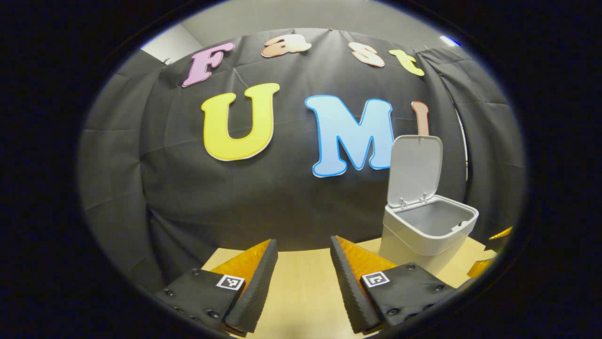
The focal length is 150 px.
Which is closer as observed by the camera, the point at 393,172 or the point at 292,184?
the point at 393,172

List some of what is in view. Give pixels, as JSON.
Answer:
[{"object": "bin", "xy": [423, 235]}]

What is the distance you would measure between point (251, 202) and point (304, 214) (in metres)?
0.211

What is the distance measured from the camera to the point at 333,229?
592 millimetres

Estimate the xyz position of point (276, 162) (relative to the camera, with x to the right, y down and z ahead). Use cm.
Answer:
(-9.2, -5.2, 53.3)

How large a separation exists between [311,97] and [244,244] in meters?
0.755

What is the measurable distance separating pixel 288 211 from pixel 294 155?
0.794 feet

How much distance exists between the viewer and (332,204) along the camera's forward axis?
1.858 feet

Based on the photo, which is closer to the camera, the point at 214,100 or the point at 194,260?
the point at 214,100

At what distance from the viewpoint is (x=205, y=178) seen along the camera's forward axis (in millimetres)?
521

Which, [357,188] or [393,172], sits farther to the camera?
[357,188]

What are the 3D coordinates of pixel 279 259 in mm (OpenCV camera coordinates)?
(-99, 416, 555)

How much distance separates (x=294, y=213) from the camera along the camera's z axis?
1.867 ft

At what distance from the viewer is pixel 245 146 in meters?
0.515

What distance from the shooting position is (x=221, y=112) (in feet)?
1.605

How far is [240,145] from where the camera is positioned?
1.683 feet

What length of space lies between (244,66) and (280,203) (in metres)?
0.709

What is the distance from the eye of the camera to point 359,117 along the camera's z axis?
52.2 centimetres
